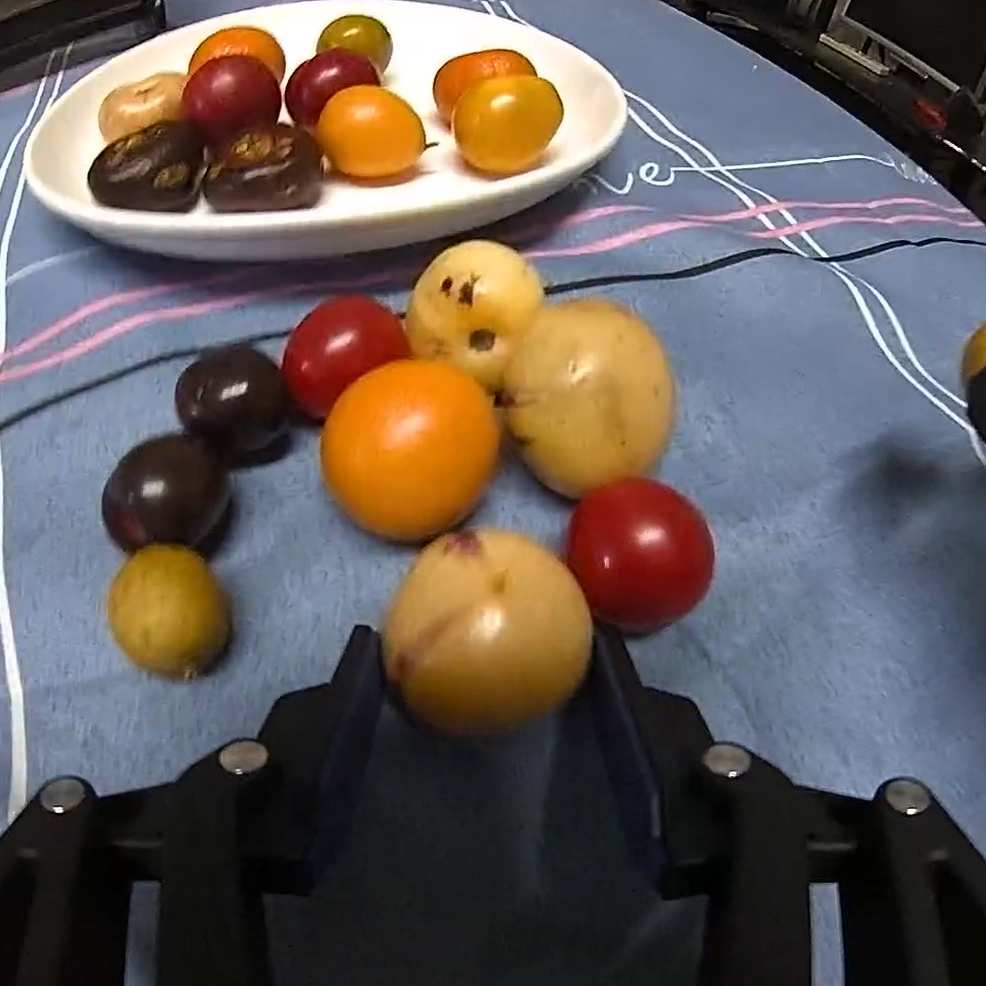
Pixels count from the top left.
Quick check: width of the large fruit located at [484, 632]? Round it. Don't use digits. Four centimetres.
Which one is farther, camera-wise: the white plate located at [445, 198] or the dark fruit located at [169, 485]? The white plate.
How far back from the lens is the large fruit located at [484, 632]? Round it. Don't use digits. Ten centimetres.
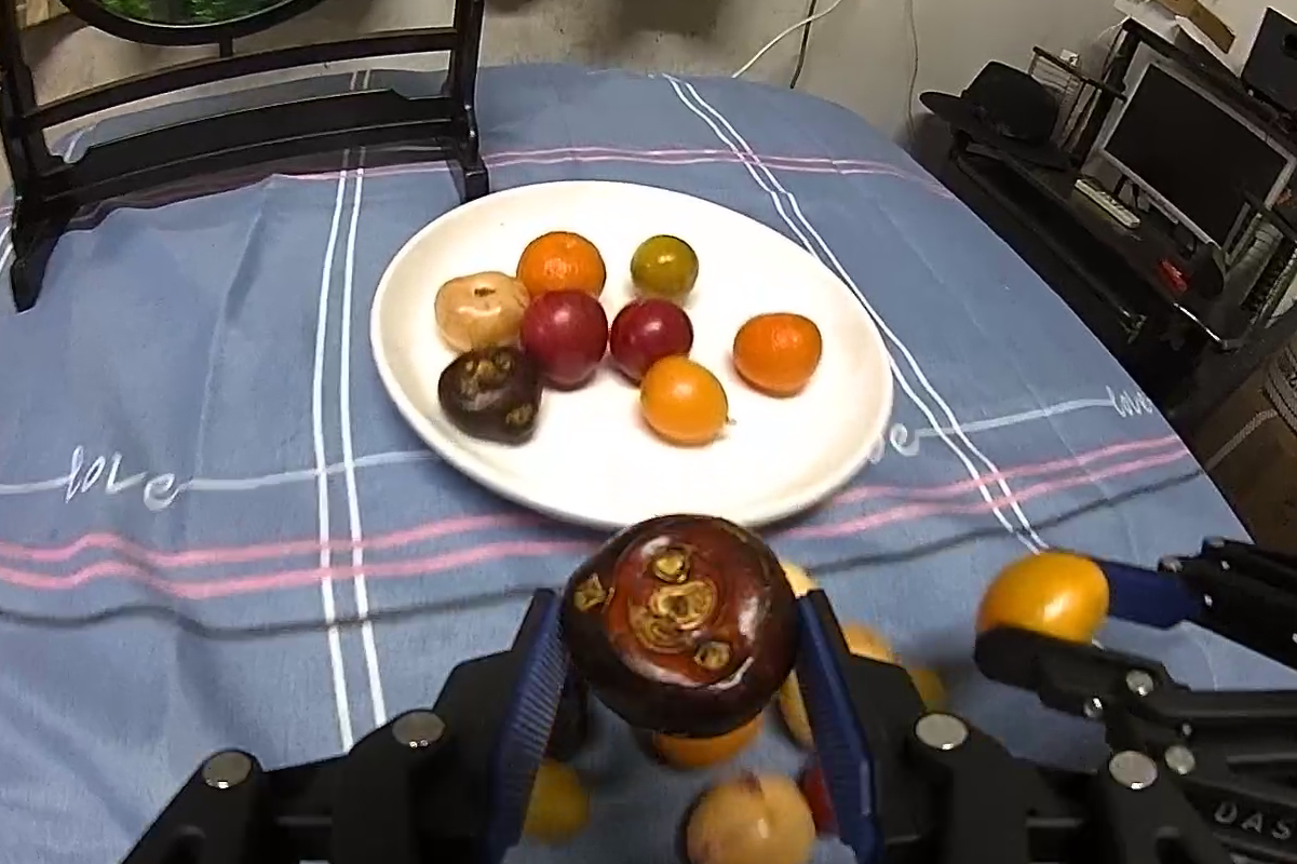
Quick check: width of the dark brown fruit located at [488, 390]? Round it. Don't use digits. Four centimetres.
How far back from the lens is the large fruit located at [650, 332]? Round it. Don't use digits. Thirty centimetres.
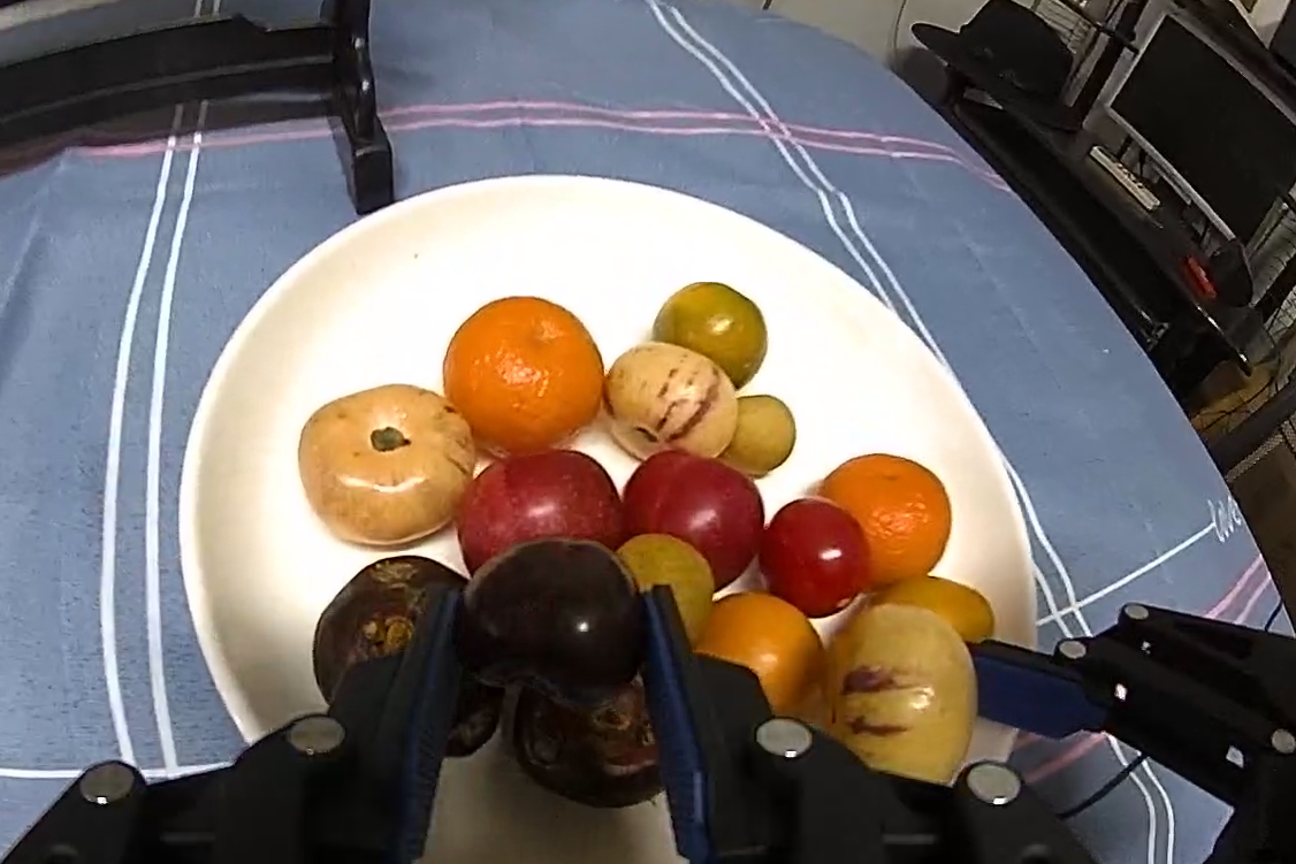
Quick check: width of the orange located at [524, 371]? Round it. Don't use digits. Four centimetres.
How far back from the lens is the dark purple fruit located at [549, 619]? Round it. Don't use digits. Eleven centimetres.
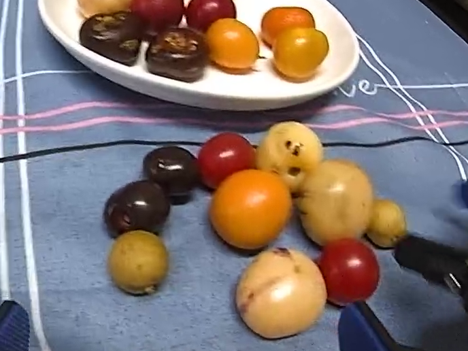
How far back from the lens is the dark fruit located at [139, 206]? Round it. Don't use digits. Nineteen centimetres.
